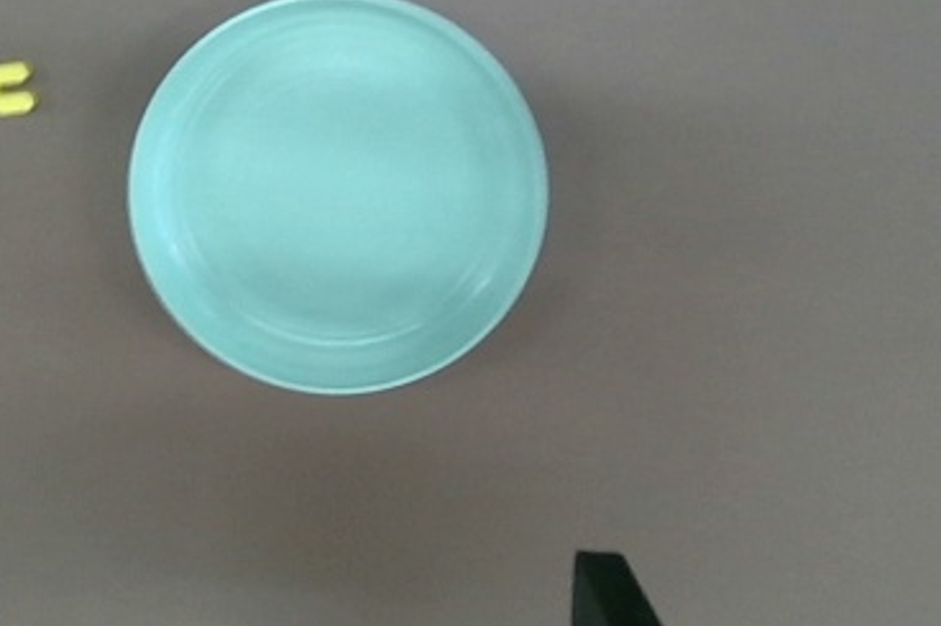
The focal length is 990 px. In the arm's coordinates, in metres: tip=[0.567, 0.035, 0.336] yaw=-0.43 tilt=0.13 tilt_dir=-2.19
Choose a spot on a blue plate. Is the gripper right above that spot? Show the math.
Blue plate: at (341, 180)
Going straight down, the gripper lands at: (344, 171)
Error right in the image ≈ -0.001 m
Error up in the image ≈ -0.005 m
Image right, in the arm's axes = (cos(yaw), sin(yaw)) = (cos(-0.43), sin(-0.43)) = (0.909, -0.417)
Image up, in the arm's axes = (-sin(yaw), cos(yaw)) = (0.417, 0.909)
Move = error right * image right + error up * image up = -0.001 * (0.909, -0.417) + (-0.005) * (0.417, 0.909) = (-0.003, -0.004) m
New position = tip + move = (0.567, 0.035) + (-0.003, -0.004) = (0.564, 0.031) m
Length of the move = sqrt((-0.003)^2 + (-0.004)^2) = 0.005 m
Lined up (within 0.02 m)? 0.005 < 0.02, so yes
